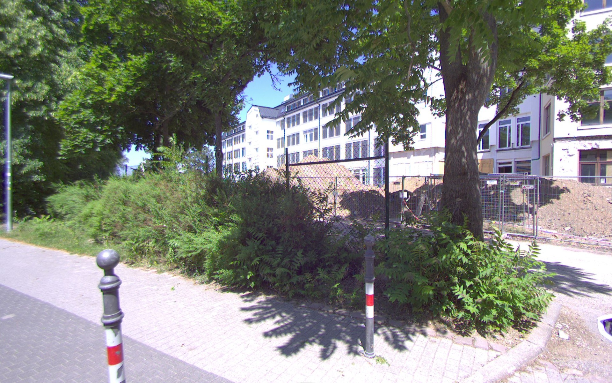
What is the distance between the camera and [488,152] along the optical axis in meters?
33.3

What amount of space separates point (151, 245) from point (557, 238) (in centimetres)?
1162

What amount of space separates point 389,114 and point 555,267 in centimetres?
563

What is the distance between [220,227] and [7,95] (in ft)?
33.6

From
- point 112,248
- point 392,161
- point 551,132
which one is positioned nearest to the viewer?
point 112,248

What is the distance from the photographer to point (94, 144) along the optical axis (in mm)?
8864

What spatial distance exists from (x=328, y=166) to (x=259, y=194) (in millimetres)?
21260

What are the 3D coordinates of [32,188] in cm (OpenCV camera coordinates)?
(-1181, -23, 1345)

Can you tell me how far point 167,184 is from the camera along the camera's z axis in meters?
6.67

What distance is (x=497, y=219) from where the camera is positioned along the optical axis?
11.6 meters

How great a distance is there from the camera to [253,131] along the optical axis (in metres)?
74.3

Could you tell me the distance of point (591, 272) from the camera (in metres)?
6.14

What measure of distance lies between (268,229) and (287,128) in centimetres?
6527

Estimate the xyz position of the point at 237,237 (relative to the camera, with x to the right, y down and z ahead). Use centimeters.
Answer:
(-109, 65, 485)

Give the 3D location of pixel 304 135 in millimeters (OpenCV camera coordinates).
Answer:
(-755, -11390, 63369)

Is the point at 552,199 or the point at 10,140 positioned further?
the point at 552,199

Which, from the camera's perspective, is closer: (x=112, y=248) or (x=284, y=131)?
(x=112, y=248)

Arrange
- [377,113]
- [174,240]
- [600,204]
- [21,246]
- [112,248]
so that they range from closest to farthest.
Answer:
[377,113], [174,240], [112,248], [21,246], [600,204]

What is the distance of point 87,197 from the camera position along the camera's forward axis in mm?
8919

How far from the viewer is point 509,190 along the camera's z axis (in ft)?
47.7

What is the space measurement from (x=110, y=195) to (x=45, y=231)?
2.96 meters

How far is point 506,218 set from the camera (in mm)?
13164

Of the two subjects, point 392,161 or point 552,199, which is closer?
point 552,199
